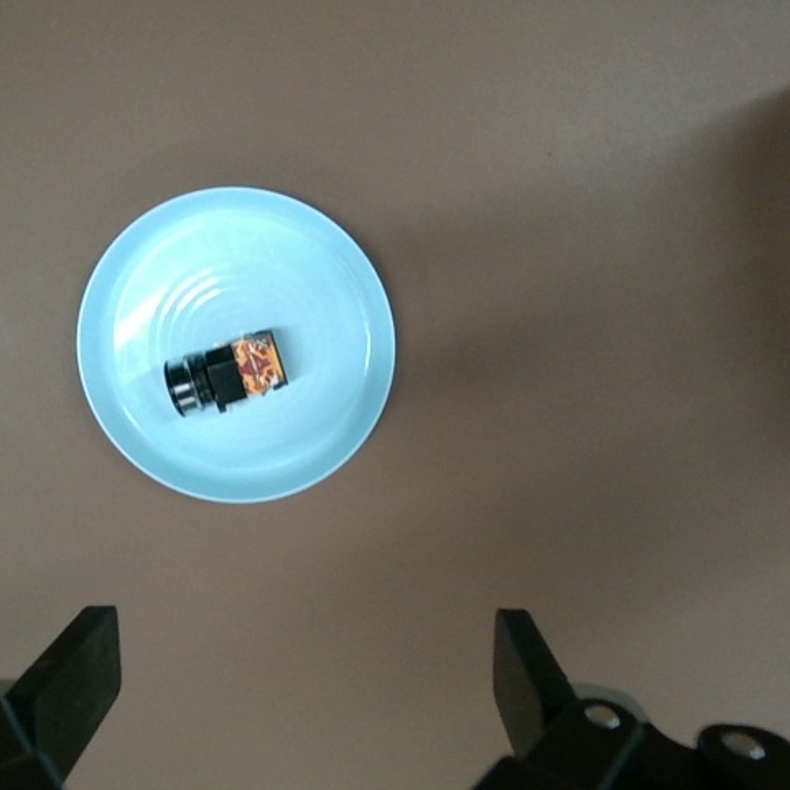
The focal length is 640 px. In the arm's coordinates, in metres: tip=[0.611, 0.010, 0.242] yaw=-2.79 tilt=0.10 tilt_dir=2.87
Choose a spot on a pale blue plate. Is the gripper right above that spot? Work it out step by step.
Pale blue plate: at (145, 313)
Where the gripper would land: (300, 445)
Error right in the image ≈ -0.088 m
Error up in the image ≈ 0.085 m
Image right, in the arm's axes = (cos(yaw), sin(yaw)) = (cos(-2.79), sin(-2.79)) = (-0.939, -0.344)
Image up, in the arm's axes = (-sin(yaw), cos(yaw)) = (0.344, -0.939)
Move = error right * image right + error up * image up = -0.088 * (-0.939, -0.344) + 0.085 * (0.344, -0.939) = (0.112, -0.050) m
New position = tip + move = (0.611, 0.010) + (0.112, -0.050) = (0.723, -0.040) m
Length of the move = sqrt(0.112^2 + (-0.050)^2) = 0.123 m
Lined up (within 0.02 m)? 0.123 >= 0.02, so no
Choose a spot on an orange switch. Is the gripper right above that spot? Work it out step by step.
Orange switch: at (231, 372)
Where the gripper would land: (300, 445)
Error right in the image ≈ -0.038 m
Error up in the image ≈ 0.050 m
Image right, in the arm's axes = (cos(yaw), sin(yaw)) = (cos(-2.79), sin(-2.79)) = (-0.939, -0.344)
Image up, in the arm's axes = (-sin(yaw), cos(yaw)) = (0.344, -0.939)
Move = error right * image right + error up * image up = -0.038 * (-0.939, -0.344) + 0.050 * (0.344, -0.939) = (0.053, -0.034) m
New position = tip + move = (0.611, 0.010) + (0.053, -0.034) = (0.664, -0.024) m
Length of the move = sqrt(0.053^2 + (-0.034)^2) = 0.063 m
Lined up (within 0.02 m)? 0.063 >= 0.02, so no
